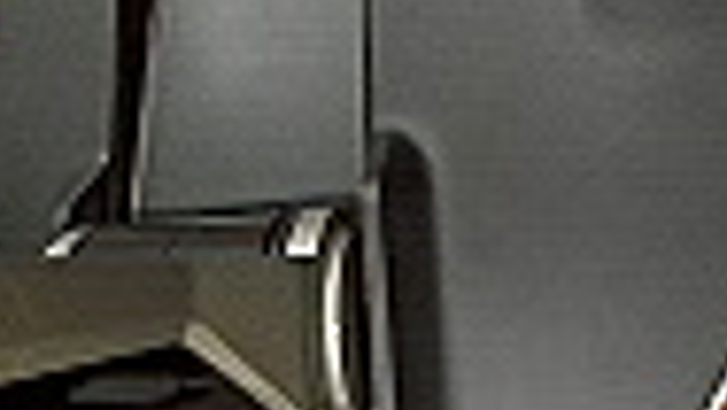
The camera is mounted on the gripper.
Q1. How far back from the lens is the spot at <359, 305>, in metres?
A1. 0.357 metres.

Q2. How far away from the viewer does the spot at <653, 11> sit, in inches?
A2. 15.7 inches.

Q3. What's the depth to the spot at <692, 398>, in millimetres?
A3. 369 millimetres.

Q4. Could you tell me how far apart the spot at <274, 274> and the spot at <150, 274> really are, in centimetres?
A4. 8.0 centimetres.

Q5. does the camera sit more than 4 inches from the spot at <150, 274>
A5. Yep.

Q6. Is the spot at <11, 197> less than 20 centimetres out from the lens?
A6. Nope.

